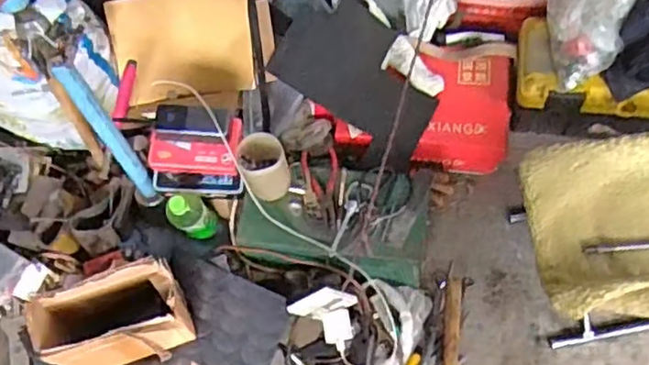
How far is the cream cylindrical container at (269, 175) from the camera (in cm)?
111.5
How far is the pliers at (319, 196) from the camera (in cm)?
116.0
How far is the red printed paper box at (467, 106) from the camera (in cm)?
128.8
